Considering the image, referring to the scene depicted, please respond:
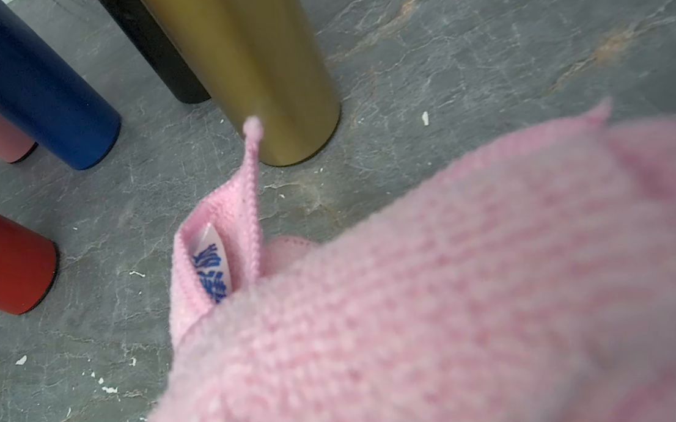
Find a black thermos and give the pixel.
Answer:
(126, 0)

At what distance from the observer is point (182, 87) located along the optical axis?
0.309 m

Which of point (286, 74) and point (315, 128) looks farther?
point (315, 128)

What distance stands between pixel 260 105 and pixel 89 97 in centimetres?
19.0

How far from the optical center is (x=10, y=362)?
10.34 inches

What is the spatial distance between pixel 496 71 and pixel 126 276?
25.8cm

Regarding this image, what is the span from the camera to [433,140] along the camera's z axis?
245 millimetres

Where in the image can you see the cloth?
(464,357)

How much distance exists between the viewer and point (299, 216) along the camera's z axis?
24.7cm

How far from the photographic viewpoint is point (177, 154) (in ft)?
0.992

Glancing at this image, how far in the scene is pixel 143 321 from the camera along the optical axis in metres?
0.246

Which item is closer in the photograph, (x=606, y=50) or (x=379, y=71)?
(x=606, y=50)

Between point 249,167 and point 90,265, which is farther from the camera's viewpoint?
point 90,265

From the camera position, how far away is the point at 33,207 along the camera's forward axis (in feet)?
1.096

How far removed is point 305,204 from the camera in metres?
0.250

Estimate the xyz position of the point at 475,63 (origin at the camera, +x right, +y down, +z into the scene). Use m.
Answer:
(0.072, -0.075, 0.258)

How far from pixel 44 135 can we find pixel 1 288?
11.8 centimetres

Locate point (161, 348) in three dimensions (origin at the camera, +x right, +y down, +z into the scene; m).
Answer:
(-0.109, 0.080, 0.233)

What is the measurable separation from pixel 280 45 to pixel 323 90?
0.159 feet
